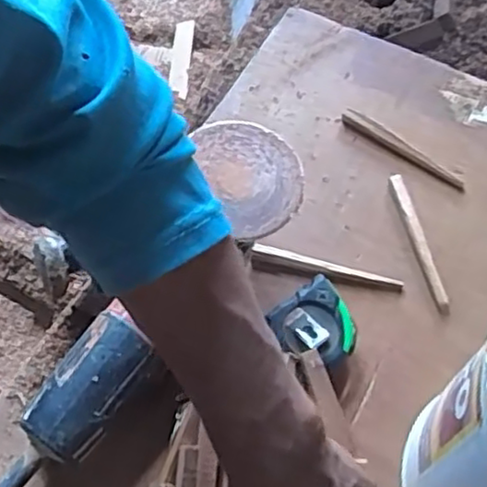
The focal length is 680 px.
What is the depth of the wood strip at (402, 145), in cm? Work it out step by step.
Endpoints: (342, 113), (464, 182)
True span ≈ 13.1 cm
Apparent span = √((464 - 342)² + (182 - 113)²) = 140 px
Distance = focal length · true span / apparent span = 680 · 13.1 / 140 = 63.6 cm
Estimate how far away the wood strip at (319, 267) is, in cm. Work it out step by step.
Endpoints: (251, 250), (403, 288)
True span ≈ 13.1 cm
Apparent span = √((403 - 251)² + (288 - 250)²) = 157 px
Distance = focal length · true span / apparent span = 680 · 13.1 / 157 = 56.7 cm
